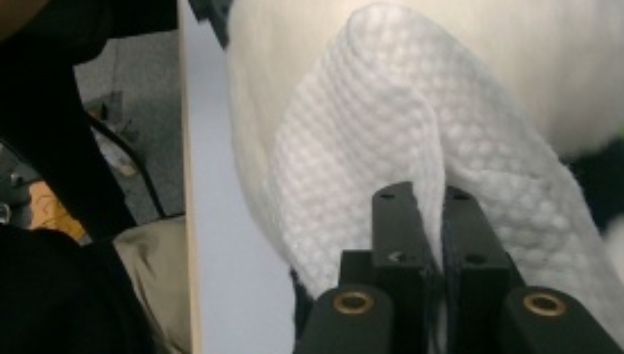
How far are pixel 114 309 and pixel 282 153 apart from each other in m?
0.279

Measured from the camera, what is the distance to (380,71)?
0.377 ft

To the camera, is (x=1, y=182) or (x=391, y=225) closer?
(x=391, y=225)

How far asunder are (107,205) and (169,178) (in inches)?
28.27

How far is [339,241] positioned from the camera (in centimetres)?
12.4

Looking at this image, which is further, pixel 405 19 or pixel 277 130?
pixel 277 130

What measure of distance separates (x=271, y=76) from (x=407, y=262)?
0.109 meters

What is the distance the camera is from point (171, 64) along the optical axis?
1591 millimetres

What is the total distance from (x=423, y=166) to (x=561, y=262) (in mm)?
34

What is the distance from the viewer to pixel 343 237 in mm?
124

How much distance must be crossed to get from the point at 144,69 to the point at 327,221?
5.270 ft

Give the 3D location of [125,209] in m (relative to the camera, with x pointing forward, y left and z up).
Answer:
(0.623, 0.221, -0.040)

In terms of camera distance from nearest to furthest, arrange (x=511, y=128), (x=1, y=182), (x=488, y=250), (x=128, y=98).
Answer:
(x=488, y=250), (x=511, y=128), (x=1, y=182), (x=128, y=98)

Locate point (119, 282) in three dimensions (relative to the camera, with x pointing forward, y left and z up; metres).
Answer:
(0.400, 0.148, -0.082)

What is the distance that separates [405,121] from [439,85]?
11mm

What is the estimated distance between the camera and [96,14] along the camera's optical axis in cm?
42.0

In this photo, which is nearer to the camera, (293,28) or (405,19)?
(405,19)

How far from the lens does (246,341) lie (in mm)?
255

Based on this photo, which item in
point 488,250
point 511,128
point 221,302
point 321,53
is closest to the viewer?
point 488,250

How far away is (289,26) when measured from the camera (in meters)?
0.167

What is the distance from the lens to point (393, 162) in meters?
0.118

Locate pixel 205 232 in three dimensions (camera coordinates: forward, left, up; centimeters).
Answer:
(30.5, 6.3, -3.3)

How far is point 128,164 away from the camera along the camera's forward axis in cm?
130.7
